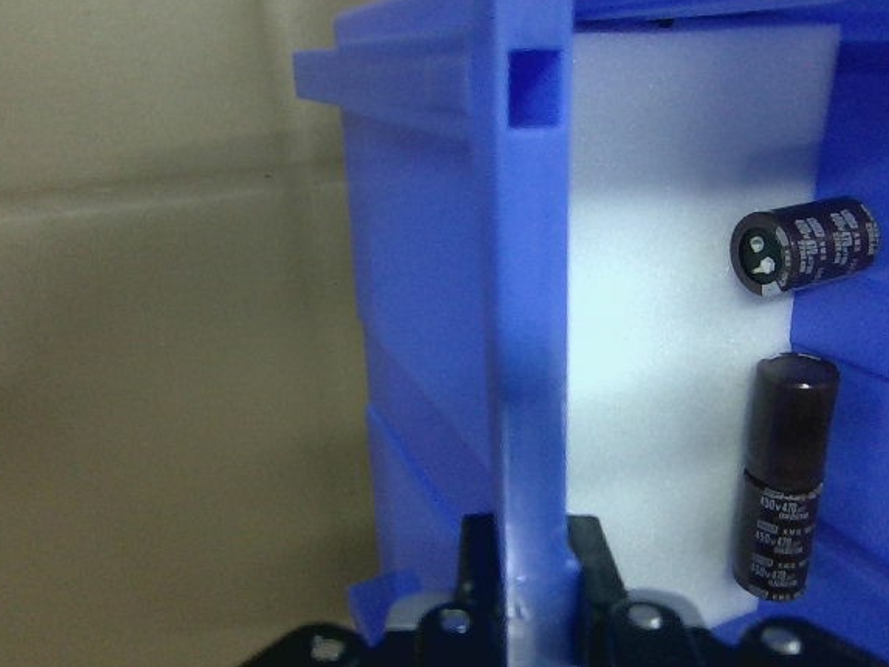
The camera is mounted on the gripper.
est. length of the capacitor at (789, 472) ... 3.7 inches
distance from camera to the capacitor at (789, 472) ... 9.9 inches
